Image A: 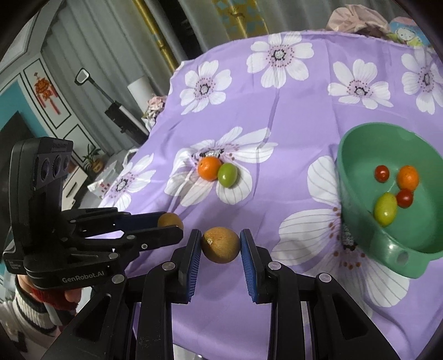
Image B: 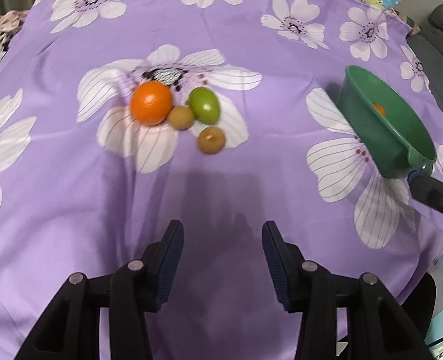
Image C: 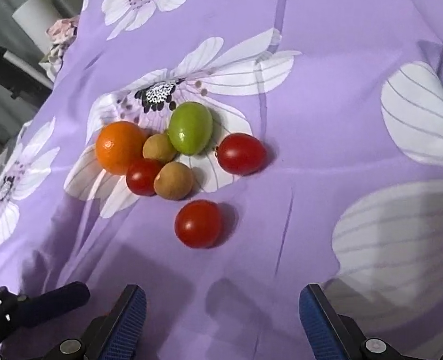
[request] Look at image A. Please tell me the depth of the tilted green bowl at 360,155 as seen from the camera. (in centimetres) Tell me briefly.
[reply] 18.7 centimeters or so.
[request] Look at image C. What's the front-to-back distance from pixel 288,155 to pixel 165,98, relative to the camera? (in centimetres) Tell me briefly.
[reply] Roughly 6.3 centimeters farther from the camera.
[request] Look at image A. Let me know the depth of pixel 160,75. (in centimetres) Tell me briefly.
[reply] Depth: 103.5 centimeters.
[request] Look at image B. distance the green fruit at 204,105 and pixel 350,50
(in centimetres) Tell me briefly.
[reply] Approximately 69.7 centimeters.
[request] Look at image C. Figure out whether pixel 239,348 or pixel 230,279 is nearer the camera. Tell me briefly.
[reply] The closer one is pixel 239,348.
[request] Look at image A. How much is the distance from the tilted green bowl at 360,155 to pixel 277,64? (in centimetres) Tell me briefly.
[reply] It's about 44.9 centimeters.
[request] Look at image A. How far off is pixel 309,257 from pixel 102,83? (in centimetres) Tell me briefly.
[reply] I get 194.2 centimeters.
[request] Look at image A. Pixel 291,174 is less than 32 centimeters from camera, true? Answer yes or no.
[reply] Yes.
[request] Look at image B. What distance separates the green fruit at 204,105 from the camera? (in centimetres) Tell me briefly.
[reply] Estimated at 20.5 centimeters.
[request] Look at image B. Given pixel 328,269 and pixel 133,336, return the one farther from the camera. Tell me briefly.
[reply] Pixel 328,269 is the more distant one.
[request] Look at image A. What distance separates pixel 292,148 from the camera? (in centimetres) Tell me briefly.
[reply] 25.7 centimeters from the camera.
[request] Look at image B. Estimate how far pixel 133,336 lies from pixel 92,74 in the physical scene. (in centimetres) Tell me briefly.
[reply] About 25.4 centimeters.
